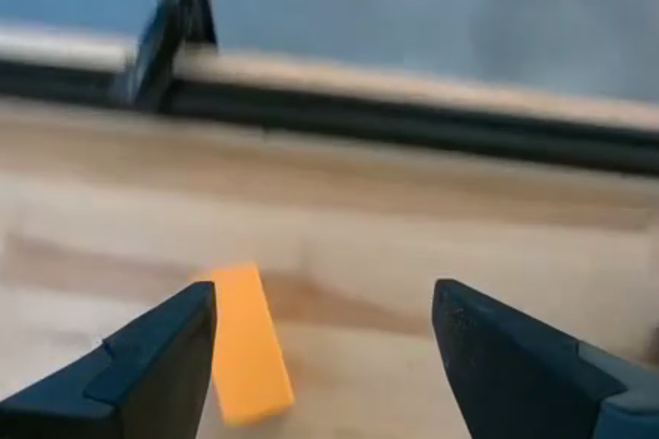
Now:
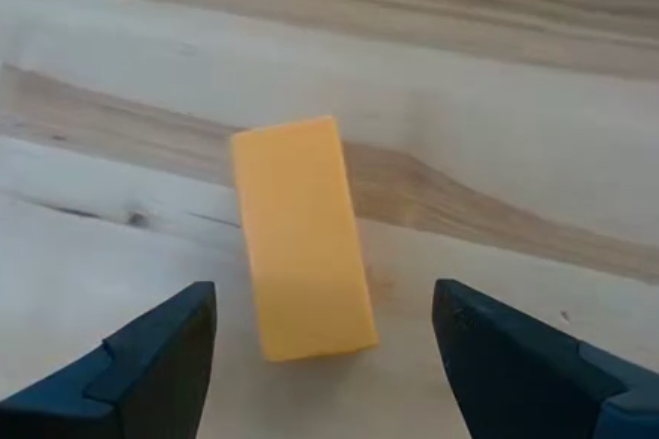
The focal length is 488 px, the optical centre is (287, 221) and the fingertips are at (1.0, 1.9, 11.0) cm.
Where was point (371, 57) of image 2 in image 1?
[273, 216]
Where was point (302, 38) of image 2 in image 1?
[226, 206]
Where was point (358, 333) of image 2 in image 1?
[282, 396]
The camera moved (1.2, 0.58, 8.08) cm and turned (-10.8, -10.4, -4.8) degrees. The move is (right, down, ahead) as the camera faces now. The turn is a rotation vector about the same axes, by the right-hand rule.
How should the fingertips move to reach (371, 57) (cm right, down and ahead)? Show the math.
In image 1: (273, 216)
Lens distortion: small
With the camera's turn undone = (273, 216) rotated by (10.8, 10.4, 4.8) degrees = (367, 125)
Parallax in y = 125 - 57 = 68 px
Pixels from centre = 125 - 221 = -96 px
Depth = (focal length × move down - pixels from centre × move ahead) / parallax = (488 × 0.58 - (-96) × 8.08) / 68 = (283.04 - (-775.68)) / 68 = 1058.72 / 68 = 15.6 cm
Right of the camera = (x - centre x) × depth / focal length = (371 - 287) × 15.6 / 488 = 2.7 cm
Down from the camera = (y - centre y) × depth / focal length = (57 - 221) × 15.6 / 488 = -5.2 cm
Offset = (right, down, depth) - fingertips = (2.7, -5.2, 15.6) - (1.0, 1.9, 11.0) = (1.7, -7.1, 4.6) cm
Between the fingers? no
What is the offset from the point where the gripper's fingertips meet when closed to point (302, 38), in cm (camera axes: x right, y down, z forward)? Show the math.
In image 1: (226, 206)
Lens distortion: small
With the camera's turn undone = (226, 206) rotated by (10.8, 10.4, 4.8) degrees = (320, 111)
Parallax in y = 111 - 38 = 73 px
Pixels from centre = 111 - 221 = -110 px
Depth = (focal length × move down - pixels from centre × move ahead) / parallax = (488 × 0.58 - (-110) × 8.08) / 73 = (283.04 - (-888.8)) / 73 = 1171.84 / 73 = 16.1 cm
Right of the camera = (x - centre x) × depth / focal length = (302 - 287) × 16.1 / 488 = 0.5 cm
Down from the camera = (y - centre y) × depth / focal length = (38 - 221) × 16.1 / 488 = -6.0 cm
Offset = (right, down, depth) - fingertips = (0.5, -6.0, 16.1) - (1.0, 1.9, 11.0) = (-0.5, -7.9, 5.1) cm
Between the fingers? no
